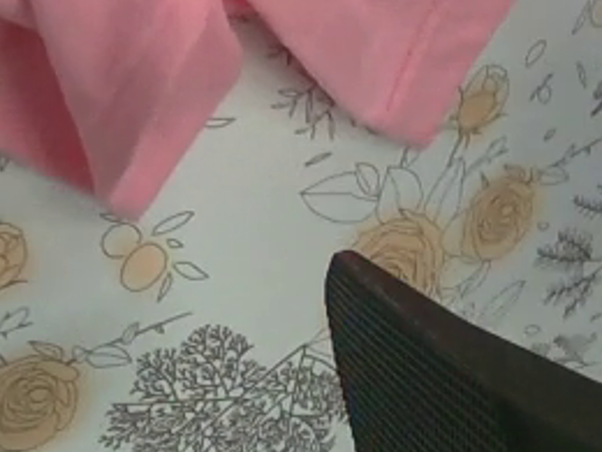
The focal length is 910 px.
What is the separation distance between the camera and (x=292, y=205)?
0.766ft

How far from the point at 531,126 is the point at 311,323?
0.085 metres

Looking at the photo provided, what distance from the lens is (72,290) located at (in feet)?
0.674

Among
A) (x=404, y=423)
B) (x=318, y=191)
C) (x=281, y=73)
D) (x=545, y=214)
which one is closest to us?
(x=404, y=423)

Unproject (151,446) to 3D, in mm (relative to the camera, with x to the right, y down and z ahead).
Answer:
(-39, 57, 237)

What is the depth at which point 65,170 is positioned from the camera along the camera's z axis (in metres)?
0.187

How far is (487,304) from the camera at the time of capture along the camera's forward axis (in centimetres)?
29.3

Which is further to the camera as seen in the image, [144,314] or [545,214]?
[545,214]

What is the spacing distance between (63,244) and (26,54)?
49 millimetres

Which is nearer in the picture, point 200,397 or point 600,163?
point 200,397

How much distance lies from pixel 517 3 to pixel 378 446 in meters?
0.163

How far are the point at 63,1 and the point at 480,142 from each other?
0.148m

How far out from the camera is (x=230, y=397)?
0.807 feet

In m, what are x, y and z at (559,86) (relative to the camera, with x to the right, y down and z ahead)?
(0.072, -0.040, 0.274)

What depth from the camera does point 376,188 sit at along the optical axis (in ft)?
0.813

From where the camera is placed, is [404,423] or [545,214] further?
[545,214]

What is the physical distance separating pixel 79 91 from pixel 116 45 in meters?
0.013

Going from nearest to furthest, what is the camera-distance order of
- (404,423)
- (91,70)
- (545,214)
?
(404,423), (91,70), (545,214)

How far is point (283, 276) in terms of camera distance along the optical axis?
24.1cm

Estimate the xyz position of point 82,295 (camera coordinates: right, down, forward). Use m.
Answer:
(-0.050, 0.016, 0.207)

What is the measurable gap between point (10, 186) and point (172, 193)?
40 mm

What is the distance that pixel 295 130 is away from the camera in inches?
8.86

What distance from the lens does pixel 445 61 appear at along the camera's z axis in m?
0.238
